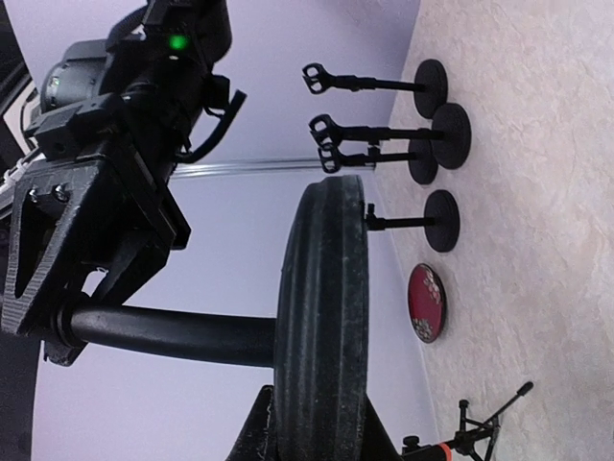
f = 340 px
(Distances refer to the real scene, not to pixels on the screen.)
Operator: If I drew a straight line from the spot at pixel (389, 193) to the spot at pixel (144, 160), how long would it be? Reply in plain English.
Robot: Measured point to point, the spot at pixel (389, 193) and the spot at pixel (144, 160) are 76 cm apart.
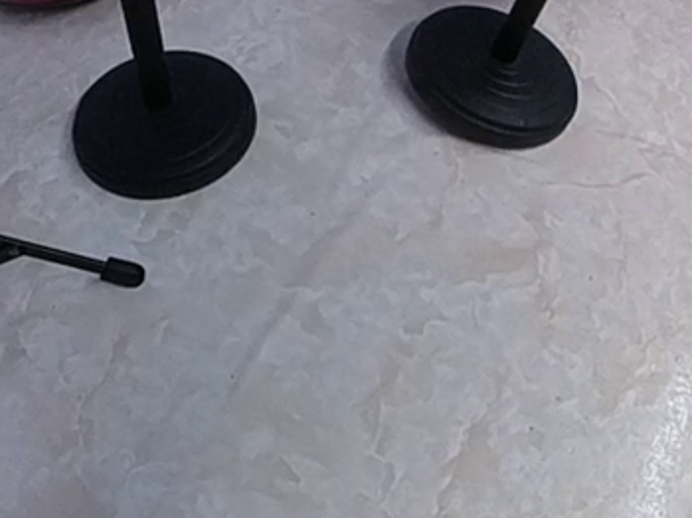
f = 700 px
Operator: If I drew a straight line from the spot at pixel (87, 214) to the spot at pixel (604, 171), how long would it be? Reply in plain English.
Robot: Measured point to point, the spot at pixel (87, 214) and the spot at pixel (604, 171) are 30 cm apart.
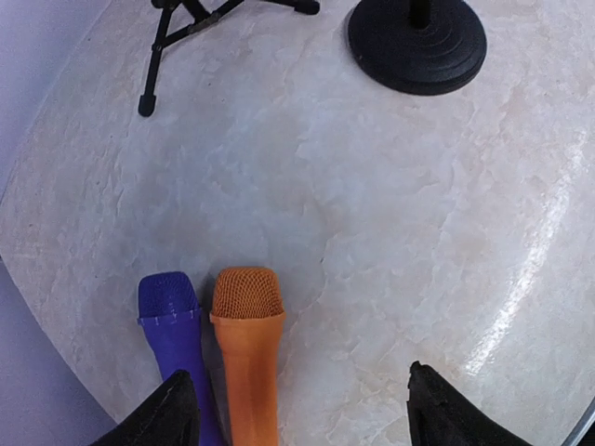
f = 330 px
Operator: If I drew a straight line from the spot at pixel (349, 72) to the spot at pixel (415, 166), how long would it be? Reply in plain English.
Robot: Measured point to point, the spot at pixel (349, 72) and the spot at pixel (415, 166) are 9 cm apart.
